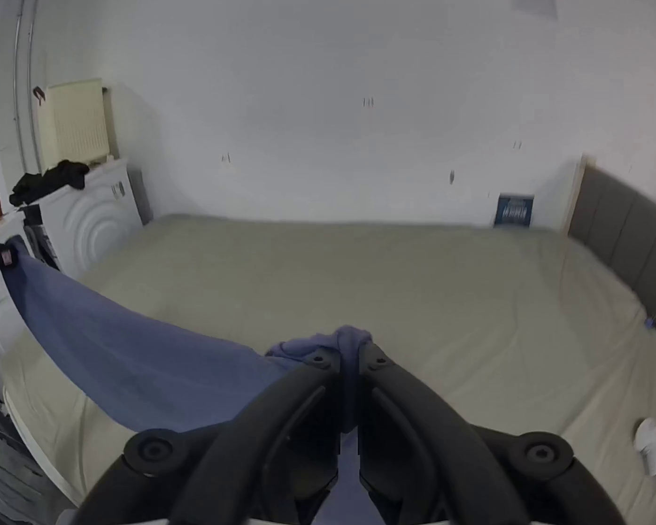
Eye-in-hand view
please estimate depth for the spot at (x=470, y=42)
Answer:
roughly 63.0 cm
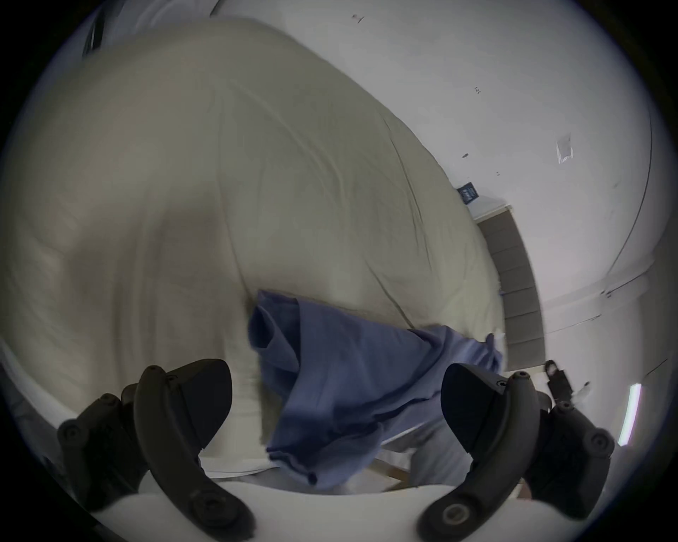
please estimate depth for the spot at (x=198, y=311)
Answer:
roughly 10.8 cm
